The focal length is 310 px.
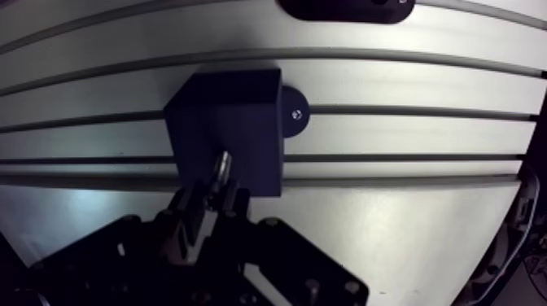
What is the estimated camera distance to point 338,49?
0.777ft

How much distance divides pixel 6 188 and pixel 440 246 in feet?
1.99

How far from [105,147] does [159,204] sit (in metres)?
0.09

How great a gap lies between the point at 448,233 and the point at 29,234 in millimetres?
619

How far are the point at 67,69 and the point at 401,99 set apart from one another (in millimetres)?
313

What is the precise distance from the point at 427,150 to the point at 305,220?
145 millimetres

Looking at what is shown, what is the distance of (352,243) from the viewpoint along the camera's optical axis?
1.118 ft

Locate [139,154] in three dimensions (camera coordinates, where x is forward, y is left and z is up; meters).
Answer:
(0.300, 0.134, 0.007)

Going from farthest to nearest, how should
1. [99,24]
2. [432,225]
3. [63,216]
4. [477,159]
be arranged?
[63,216], [432,225], [477,159], [99,24]

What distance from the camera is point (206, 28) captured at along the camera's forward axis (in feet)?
0.74

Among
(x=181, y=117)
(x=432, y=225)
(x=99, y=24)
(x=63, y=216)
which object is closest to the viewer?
(x=181, y=117)

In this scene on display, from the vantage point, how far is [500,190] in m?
0.28

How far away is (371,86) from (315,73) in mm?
49

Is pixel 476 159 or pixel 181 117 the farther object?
pixel 476 159

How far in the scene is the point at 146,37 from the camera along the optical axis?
0.23m

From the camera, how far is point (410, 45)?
0.727 feet

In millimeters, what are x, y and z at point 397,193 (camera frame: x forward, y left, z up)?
(297, -129, -32)

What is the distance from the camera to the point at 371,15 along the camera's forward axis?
197 millimetres

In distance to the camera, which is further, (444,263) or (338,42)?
(444,263)

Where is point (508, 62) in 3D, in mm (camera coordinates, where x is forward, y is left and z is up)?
(215, -219, 92)

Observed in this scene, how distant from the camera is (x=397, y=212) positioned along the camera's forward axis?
0.31m

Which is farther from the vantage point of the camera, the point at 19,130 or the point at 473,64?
the point at 19,130

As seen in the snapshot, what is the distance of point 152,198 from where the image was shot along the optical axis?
1.043 feet
